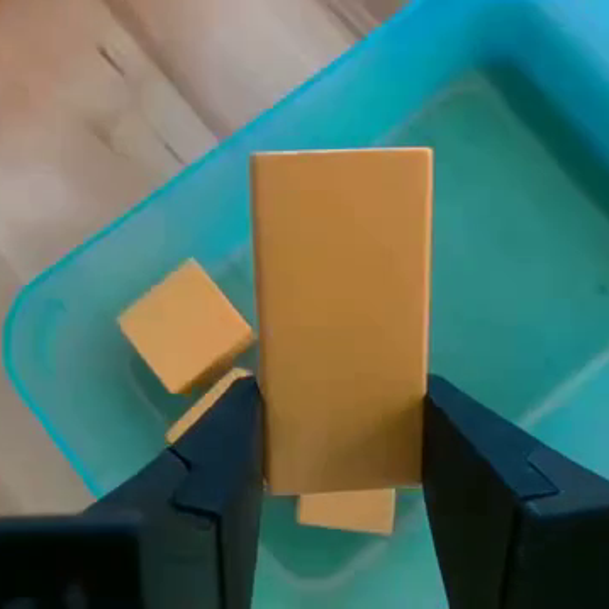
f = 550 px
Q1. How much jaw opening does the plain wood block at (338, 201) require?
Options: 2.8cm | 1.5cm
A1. 2.8cm

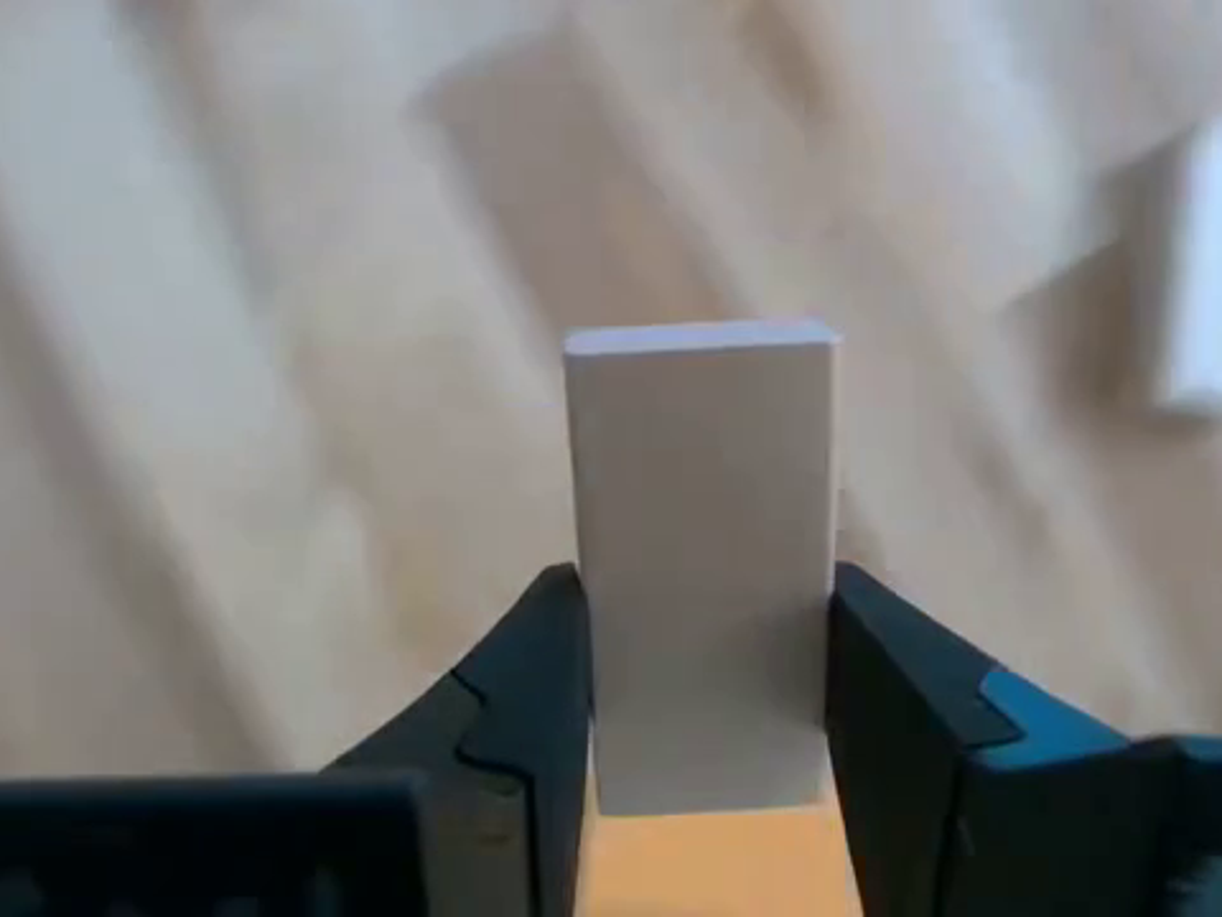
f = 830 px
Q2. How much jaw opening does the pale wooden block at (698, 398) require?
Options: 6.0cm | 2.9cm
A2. 2.9cm

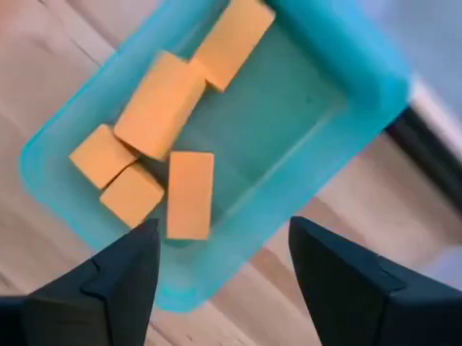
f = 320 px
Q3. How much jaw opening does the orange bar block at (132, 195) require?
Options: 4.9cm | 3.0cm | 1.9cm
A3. 3.0cm

